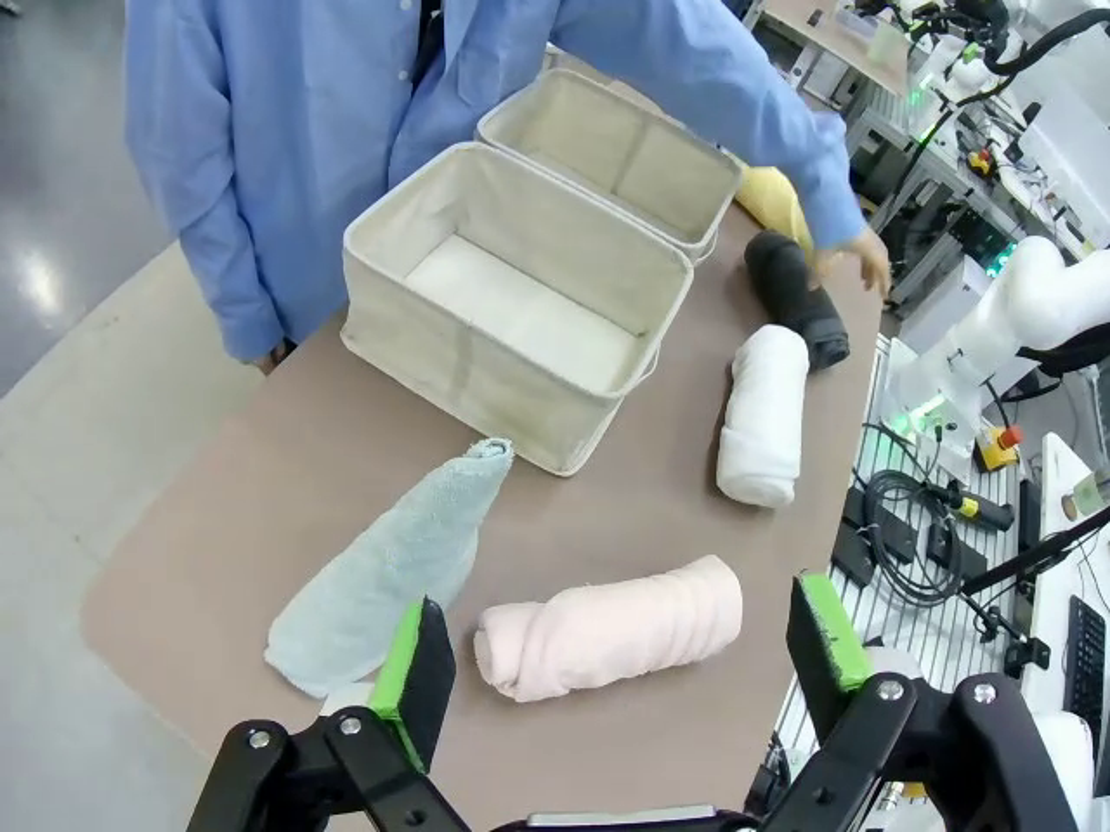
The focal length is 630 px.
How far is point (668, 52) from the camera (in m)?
0.54
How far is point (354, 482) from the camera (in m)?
0.55
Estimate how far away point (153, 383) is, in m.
1.41
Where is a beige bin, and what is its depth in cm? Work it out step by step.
Position in the image: (510, 299)
Edges: (436, 404), (568, 185)
Span in pixels = √((568 − 436)² + (404 − 185)²) = 256 px
Actual span ≈ 26.1 cm
Distance = focal length × actual span / span in pixels = 630 × 26.1 / 256 = 64.2 cm
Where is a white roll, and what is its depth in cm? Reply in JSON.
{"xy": [760, 434], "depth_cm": 60.8}
